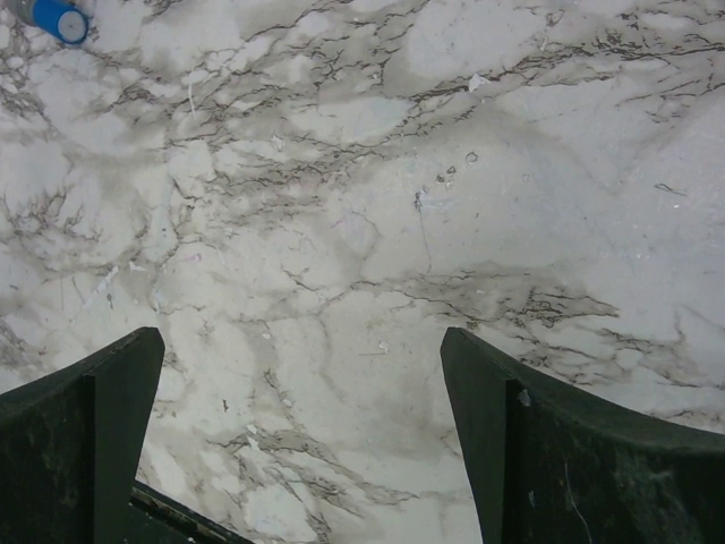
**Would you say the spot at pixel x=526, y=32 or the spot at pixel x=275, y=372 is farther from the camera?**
the spot at pixel x=275, y=372

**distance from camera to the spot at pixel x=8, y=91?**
roughly 42.3 centimetres

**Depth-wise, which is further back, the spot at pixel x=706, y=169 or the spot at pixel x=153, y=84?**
the spot at pixel x=153, y=84

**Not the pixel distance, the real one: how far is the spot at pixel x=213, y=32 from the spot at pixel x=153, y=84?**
roughly 6.3 centimetres

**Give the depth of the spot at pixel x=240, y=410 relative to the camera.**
roughly 33.5 centimetres

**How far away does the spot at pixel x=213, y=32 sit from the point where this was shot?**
roughly 32.0 centimetres

